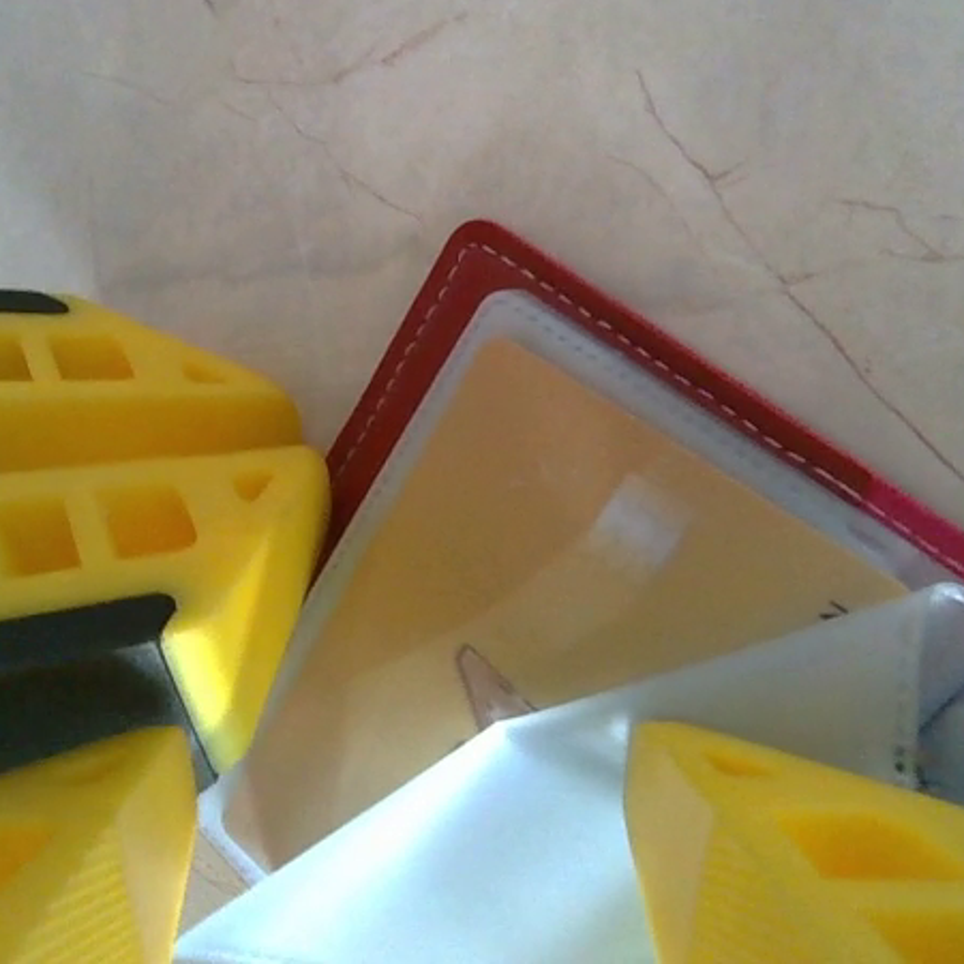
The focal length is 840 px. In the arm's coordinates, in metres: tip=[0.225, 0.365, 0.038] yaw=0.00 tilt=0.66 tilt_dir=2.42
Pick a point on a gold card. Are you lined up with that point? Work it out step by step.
Gold card: at (577, 558)
Spot straight below the gripper: (480, 716)
Gap right in the picture ~ 0.013 m
Gap up in the picture ~ 0.021 m
Picture right, in the arm's axes = (cos(yaw), sin(yaw)) = (cos(0.00), sin(0.00)) = (1.000, 0.000)
Picture up, in the arm's axes = (-sin(yaw), cos(yaw)) = (0.000, 1.000)
Move = gap right * picture right + gap up * picture up = 0.013 * (1.000, 0.000) + 0.021 * (0.000, 1.000) = (0.013, 0.021) m
Goal = tip + move = (0.225, 0.365) + (0.013, 0.021) = (0.238, 0.386) m
Length of the move = sqrt(0.013**2 + 0.021**2) = 0.025 m
Lined up (within 0.02 m)? 0.025 >= 0.02, so no
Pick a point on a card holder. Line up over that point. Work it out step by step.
Card holder: at (461, 330)
Spot straight below the gripper: (480, 716)
Gap right in the picture ~ -0.005 m
Gap up in the picture ~ 0.050 m
Picture right, in the arm's axes = (cos(yaw), sin(yaw)) = (cos(0.00), sin(0.00)) = (1.000, 0.000)
Picture up, in the arm's axes = (-sin(yaw), cos(yaw)) = (0.000, 1.000)
Move = gap right * picture right + gap up * picture up = -0.005 * (1.000, 0.000) + 0.050 * (0.000, 1.000) = (-0.005, 0.050) m
Goal = tip + move = (0.225, 0.365) + (-0.005, 0.050) = (0.220, 0.415) m
Length of the move = sqrt((-0.005)**2 + 0.050**2) = 0.050 m
Lined up before moving (within 0.02 m)? 0.050 >= 0.02, so no
